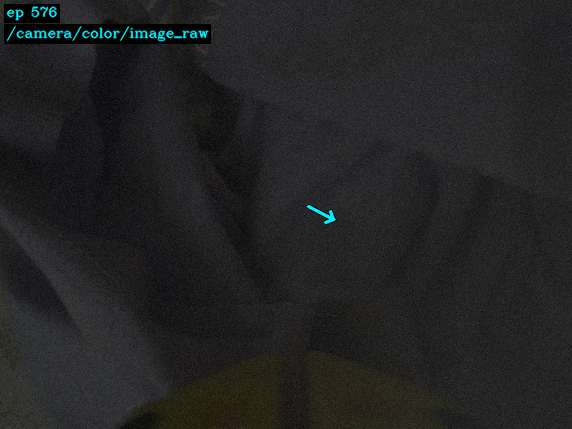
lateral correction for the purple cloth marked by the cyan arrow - right
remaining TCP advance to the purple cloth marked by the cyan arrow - 24 mm
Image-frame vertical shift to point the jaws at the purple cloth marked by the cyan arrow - up
